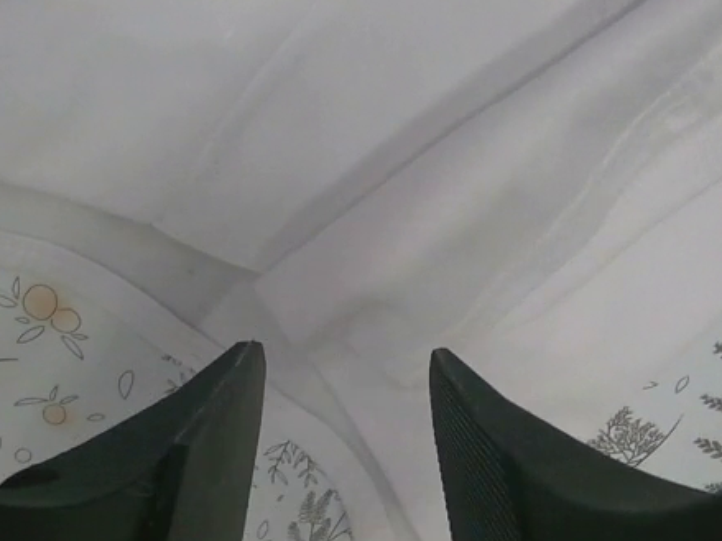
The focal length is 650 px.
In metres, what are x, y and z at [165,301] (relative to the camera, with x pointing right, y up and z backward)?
(-0.064, -0.010, -0.208)

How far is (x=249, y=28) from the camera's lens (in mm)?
182

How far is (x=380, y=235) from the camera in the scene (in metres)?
0.202

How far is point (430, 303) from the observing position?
210 millimetres

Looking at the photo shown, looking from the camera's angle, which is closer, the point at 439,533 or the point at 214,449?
the point at 214,449

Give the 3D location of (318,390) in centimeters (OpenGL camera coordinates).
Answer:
(-1.5, -4.1, -22.0)

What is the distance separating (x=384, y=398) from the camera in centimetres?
22.2

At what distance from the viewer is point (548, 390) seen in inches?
8.73

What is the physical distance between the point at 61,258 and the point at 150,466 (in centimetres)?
14.6

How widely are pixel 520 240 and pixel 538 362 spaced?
44mm

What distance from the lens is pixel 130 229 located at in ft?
0.657

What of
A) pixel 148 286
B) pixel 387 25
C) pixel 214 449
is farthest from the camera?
pixel 148 286

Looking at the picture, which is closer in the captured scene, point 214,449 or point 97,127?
point 214,449

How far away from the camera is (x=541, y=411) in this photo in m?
0.224

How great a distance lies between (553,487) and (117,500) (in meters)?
0.046

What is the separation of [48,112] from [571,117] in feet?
0.507

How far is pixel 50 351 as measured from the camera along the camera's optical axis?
214 millimetres

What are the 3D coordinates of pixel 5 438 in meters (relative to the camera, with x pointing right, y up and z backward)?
(-0.127, -0.060, -0.225)

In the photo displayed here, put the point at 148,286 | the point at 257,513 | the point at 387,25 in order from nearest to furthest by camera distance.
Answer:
the point at 387,25, the point at 148,286, the point at 257,513

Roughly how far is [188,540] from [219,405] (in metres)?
0.024

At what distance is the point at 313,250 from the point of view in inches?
8.02

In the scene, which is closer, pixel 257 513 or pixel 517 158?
pixel 517 158

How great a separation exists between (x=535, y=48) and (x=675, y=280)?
0.087 meters
